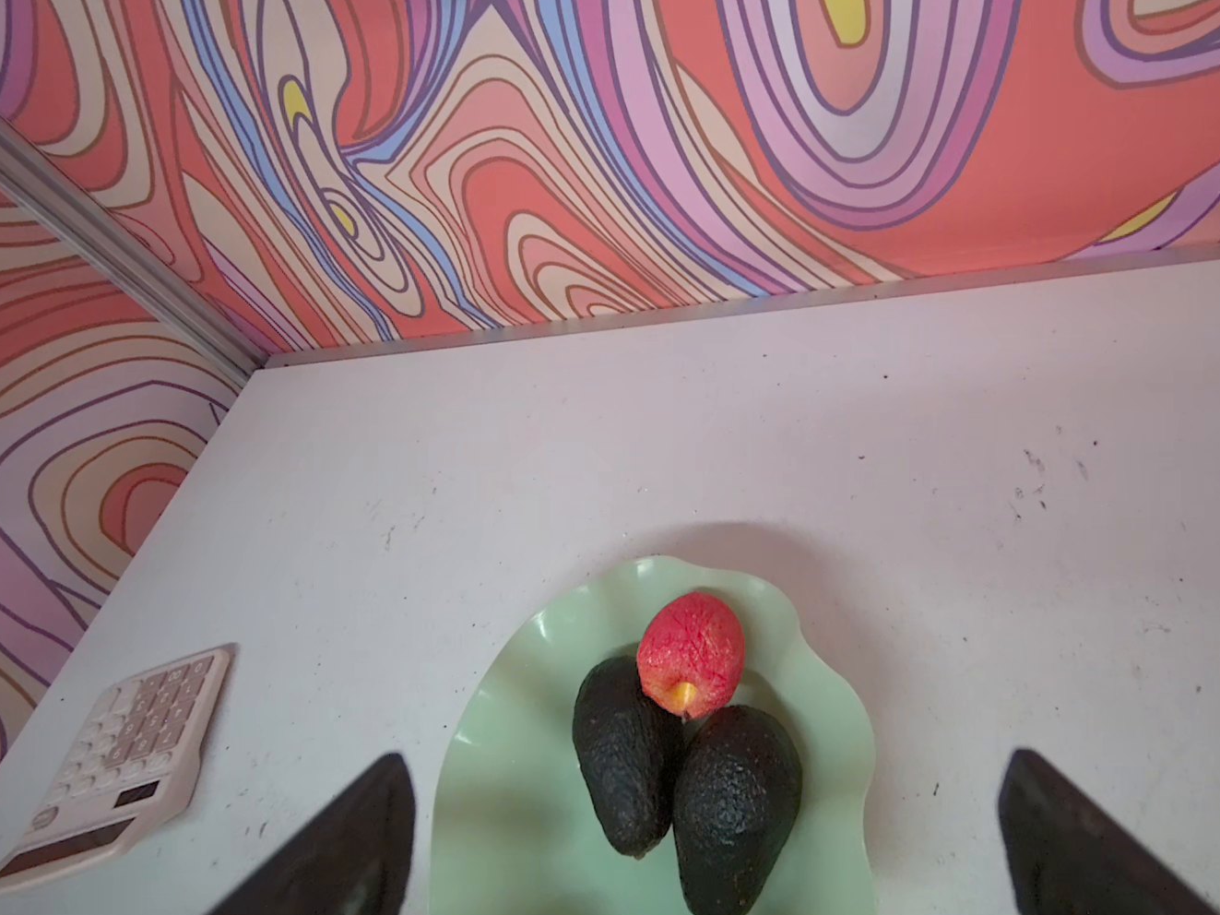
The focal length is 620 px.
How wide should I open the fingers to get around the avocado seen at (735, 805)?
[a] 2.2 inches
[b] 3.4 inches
[a]
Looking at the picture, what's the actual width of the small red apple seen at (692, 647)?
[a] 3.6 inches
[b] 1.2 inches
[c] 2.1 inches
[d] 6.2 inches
[c]
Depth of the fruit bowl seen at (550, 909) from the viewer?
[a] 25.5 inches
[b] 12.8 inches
[b]
